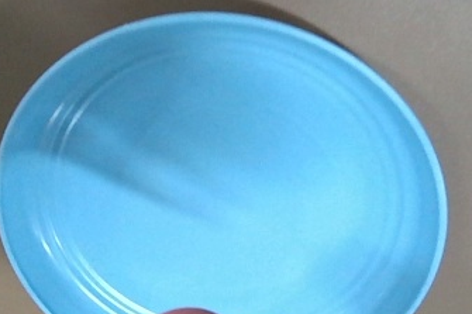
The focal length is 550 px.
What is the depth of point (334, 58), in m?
0.201
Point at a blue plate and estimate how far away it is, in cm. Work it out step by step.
Position in the image: (221, 164)
Edge pixels: (2, 143), (443, 244)
Size in the image = √((443 − 2)² + (244 − 143)²) = 452 px
True size ≈ 18.9 cm
Depth = focal length × true size ÷ size in the image = 550 × 18.9 ÷ 452 = 23.0 cm
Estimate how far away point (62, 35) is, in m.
0.229
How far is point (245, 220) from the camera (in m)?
0.258
